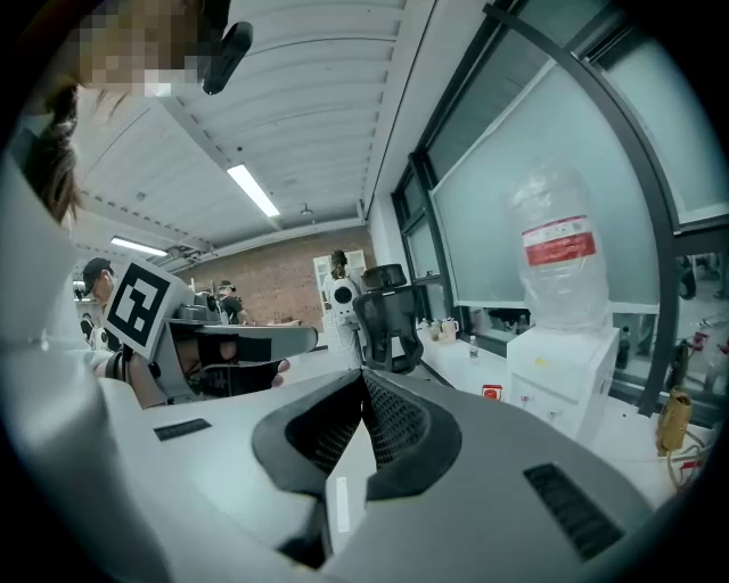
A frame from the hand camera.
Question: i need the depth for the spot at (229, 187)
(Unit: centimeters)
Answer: roughly 182.9 centimeters

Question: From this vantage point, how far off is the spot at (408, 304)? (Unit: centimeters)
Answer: roughly 127.5 centimeters

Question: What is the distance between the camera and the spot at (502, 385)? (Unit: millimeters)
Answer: roughly 774 millimeters

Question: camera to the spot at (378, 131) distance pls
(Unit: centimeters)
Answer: roughly 153.4 centimeters

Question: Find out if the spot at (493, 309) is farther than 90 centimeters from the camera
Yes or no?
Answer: yes

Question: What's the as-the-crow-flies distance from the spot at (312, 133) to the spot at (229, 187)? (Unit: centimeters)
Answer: roughly 139.9 centimeters

